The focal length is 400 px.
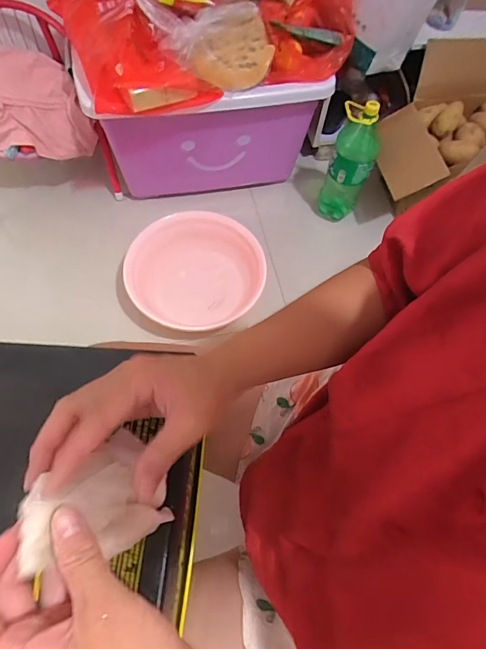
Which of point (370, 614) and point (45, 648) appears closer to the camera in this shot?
point (45, 648)

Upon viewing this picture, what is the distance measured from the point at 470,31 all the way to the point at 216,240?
859 millimetres

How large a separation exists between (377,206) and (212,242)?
47.5cm

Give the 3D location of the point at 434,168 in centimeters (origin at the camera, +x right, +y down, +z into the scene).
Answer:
(45.8, -37.1, 96.2)

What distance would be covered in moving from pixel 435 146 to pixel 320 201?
30.9 centimetres

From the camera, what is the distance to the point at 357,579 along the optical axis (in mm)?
278

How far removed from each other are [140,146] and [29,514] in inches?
37.21

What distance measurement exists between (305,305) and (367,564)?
0.646 ft

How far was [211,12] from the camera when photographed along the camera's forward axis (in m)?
0.79

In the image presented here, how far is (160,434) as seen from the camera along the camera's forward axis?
0.821 ft

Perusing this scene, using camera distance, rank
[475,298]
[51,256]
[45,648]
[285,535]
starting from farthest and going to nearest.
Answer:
1. [51,256]
2. [285,535]
3. [475,298]
4. [45,648]

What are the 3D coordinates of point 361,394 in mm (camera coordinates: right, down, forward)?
(89, 52, 302)

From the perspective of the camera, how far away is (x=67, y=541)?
205 millimetres

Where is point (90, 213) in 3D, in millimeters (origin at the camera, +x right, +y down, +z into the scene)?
(-448, -326, 1189)

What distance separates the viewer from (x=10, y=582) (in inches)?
8.24

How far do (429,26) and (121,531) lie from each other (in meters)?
1.20

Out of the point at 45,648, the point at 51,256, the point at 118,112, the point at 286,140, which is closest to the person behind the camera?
the point at 45,648

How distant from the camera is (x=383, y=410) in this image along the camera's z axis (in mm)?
286

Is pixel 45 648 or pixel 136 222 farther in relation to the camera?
pixel 136 222

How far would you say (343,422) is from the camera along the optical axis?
31.5 cm

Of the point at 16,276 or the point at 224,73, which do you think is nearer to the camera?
the point at 224,73

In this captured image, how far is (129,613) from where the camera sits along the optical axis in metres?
0.19

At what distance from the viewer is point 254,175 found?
1.16 meters
